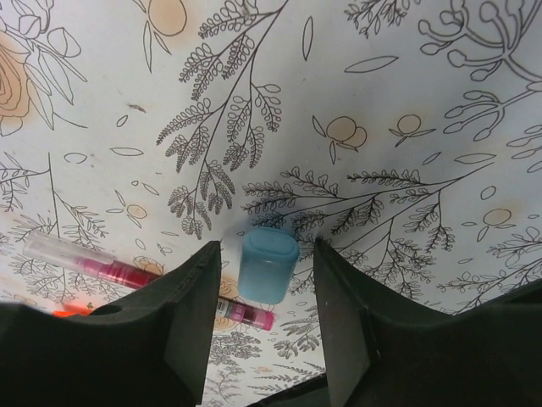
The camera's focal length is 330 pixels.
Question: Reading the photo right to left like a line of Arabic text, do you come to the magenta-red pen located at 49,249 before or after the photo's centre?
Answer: After

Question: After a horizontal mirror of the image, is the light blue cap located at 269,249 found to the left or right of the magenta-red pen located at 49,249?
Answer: Left

